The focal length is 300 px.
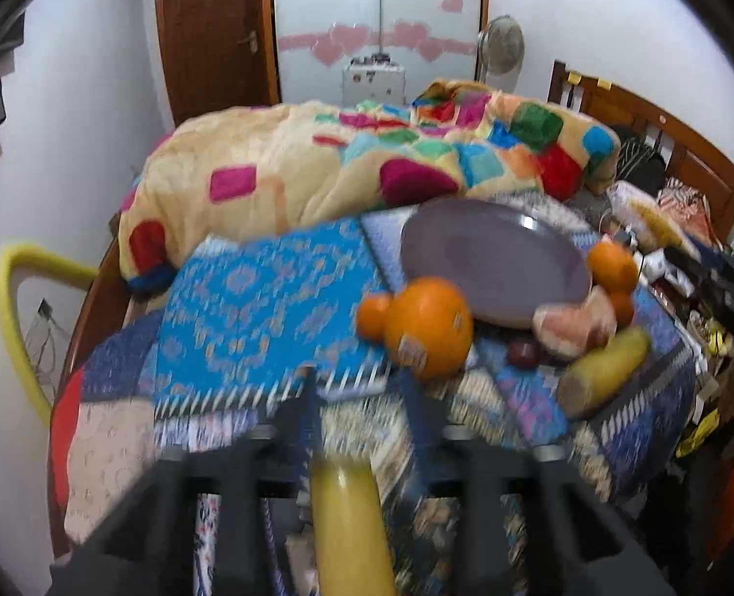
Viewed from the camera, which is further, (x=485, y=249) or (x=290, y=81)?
(x=290, y=81)

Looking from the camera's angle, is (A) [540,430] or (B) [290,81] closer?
(A) [540,430]

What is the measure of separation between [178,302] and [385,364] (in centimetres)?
20.8

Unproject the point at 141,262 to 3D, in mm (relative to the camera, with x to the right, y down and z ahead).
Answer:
(-444, -72, 466)

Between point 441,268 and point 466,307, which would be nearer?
point 466,307

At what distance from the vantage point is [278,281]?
26.6cm

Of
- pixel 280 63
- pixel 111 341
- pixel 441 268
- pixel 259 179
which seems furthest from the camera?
pixel 280 63

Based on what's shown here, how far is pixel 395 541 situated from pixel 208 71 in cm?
279.1

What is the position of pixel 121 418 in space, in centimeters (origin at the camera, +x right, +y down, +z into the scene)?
(-29.6, 14.5, 24.8)

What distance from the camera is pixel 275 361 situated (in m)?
0.21

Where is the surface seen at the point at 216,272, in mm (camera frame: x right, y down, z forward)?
(-151, -26, 275)

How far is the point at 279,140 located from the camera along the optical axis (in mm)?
585

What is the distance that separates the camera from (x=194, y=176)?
48.6cm

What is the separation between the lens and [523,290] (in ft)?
0.80

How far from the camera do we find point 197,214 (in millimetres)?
472

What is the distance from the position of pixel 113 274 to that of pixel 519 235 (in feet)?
2.28

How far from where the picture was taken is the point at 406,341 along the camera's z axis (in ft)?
0.54

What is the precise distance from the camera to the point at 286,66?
56.69 inches

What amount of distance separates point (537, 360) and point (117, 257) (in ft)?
2.34

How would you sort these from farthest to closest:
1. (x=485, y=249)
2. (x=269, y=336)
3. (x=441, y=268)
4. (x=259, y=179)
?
1. (x=259, y=179)
2. (x=485, y=249)
3. (x=441, y=268)
4. (x=269, y=336)

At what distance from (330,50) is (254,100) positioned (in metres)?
0.87

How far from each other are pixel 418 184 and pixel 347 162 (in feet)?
0.45

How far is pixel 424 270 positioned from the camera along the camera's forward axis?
24.7 centimetres
